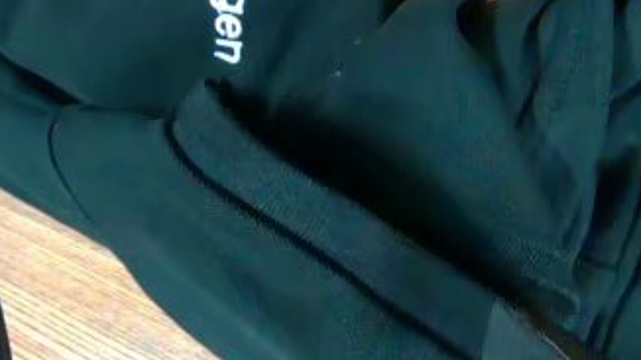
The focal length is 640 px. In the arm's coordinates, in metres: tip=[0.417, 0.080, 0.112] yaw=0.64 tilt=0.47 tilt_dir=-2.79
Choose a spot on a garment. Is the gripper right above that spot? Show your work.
Garment: pixel (356, 160)
Spot straight below the gripper: (395, 158)
Error right in the image ≈ -0.010 m
Error up in the image ≈ -0.002 m
Image right, in the arm's axes = (cos(yaw), sin(yaw)) = (cos(0.64), sin(0.64)) = (0.802, 0.597)
Image up, in the arm's axes = (-sin(yaw), cos(yaw)) = (-0.597, 0.802)
Move = error right × image right + error up × image up = -0.010 × (0.802, 0.597) + (-0.002) × (-0.597, 0.802) = (-0.007, -0.008) m
New position = tip + move = (0.417, 0.080) + (-0.007, -0.008) = (0.410, 0.072) m
Distance to move = √((-0.007)² + (-0.008)²) = 0.011 m
Lined up (within 0.02 m)? 0.011 < 0.02, so yes
